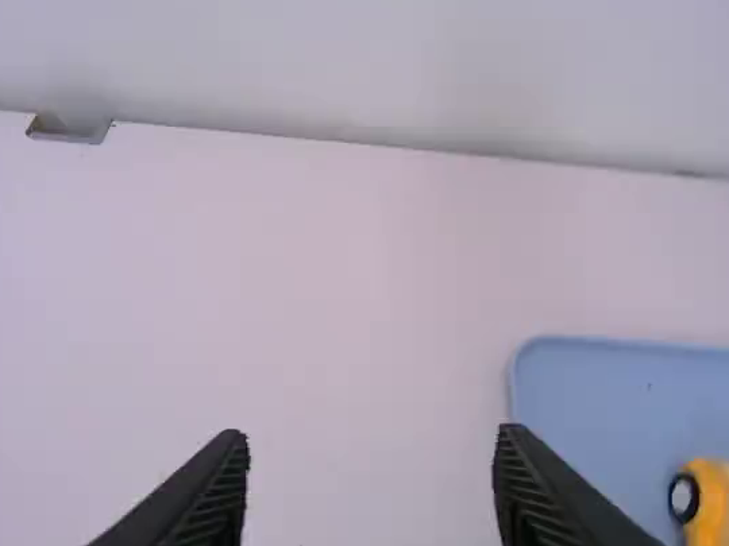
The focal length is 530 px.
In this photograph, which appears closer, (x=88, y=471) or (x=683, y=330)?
(x=88, y=471)

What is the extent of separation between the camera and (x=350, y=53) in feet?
1.409

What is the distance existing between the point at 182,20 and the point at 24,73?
16.1cm

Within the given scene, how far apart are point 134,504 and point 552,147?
17.58 inches

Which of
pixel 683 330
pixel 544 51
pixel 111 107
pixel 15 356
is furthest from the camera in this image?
pixel 111 107

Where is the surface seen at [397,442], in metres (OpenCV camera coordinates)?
(0.020, 0.105, 0.330)

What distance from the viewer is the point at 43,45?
17.14 inches

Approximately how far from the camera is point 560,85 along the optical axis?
17.57 inches

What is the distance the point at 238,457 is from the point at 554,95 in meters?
0.449

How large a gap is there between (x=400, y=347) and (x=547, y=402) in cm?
10.4

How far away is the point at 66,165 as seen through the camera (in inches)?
17.04

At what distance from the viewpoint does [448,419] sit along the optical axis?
341 mm

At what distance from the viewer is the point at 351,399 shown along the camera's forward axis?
343 mm

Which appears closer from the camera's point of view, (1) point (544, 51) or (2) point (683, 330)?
(2) point (683, 330)

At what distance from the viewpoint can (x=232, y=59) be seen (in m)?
0.439

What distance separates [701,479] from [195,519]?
32.6 centimetres

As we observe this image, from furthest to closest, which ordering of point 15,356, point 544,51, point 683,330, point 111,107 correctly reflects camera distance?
point 111,107
point 544,51
point 683,330
point 15,356

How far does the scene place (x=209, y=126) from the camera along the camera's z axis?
49.5 cm

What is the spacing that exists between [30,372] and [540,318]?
345 millimetres

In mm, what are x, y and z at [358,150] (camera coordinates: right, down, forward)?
(-5, -110, 474)

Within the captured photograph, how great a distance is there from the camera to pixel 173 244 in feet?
1.306

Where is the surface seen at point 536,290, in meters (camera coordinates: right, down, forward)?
(0.132, 0.013, 0.405)

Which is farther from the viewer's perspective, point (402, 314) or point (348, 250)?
point (348, 250)
